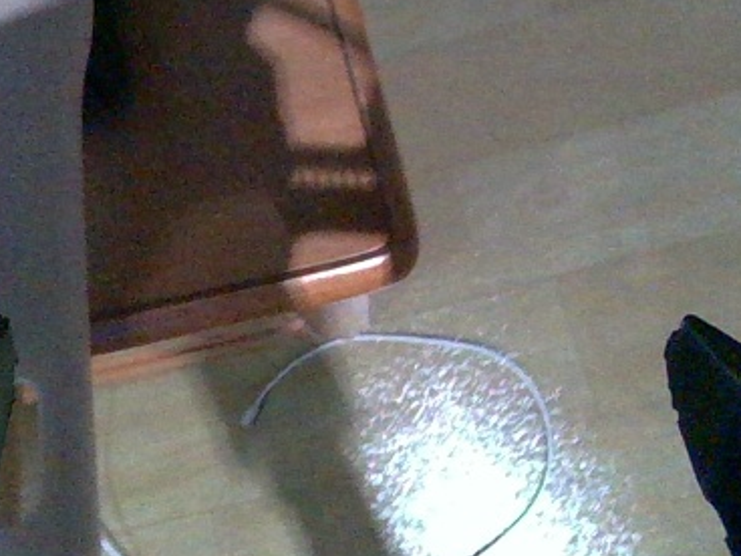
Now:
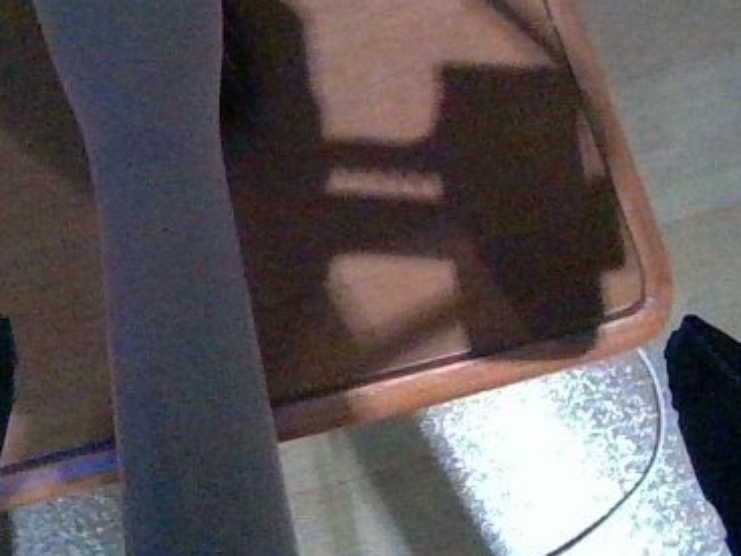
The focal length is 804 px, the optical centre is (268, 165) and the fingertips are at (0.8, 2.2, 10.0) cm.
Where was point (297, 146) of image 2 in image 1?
[154, 129]
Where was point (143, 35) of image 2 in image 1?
[34, 38]
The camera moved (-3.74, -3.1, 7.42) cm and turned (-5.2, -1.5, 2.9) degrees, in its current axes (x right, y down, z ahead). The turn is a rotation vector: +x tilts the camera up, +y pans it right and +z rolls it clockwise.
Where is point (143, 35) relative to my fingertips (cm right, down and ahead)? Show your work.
Same point in image 1: (34, 38)
Lens distortion: small
Corrected for the turn = (34, 38) rotated by (5.2, 1.5, -2.9) degrees = (45, -25)
Disparity in x = 45 - 143 = -98 px
Pixels from centre = 45 - 268 = -223 px
Depth = (focal length * move right - pixels from centre * move ahead) / disparity = (804 * (-3.74) - (-223) * 7.42) / (-98) = (-3006.96 - (-1654.66)) / (-98) = -1352.3 / (-98) = 13.8 cm
Right of the camera = (x - centre x) * depth / focal length = (143 - 268) * 13.8 / 804 = -2.1 cm
Down from the camera = (y - centre y) * depth / focal length = (35 - 165) * 13.8 / 804 = -2.2 cm
From the fingertips = (right, down, depth) - fingertips = (-2.1, -2.2, 13.8) - (0.8, 2.2, 10.0) = (-2.9, -4.4, 3.8) cm
If I closed now, would that point be between the fingertips? no
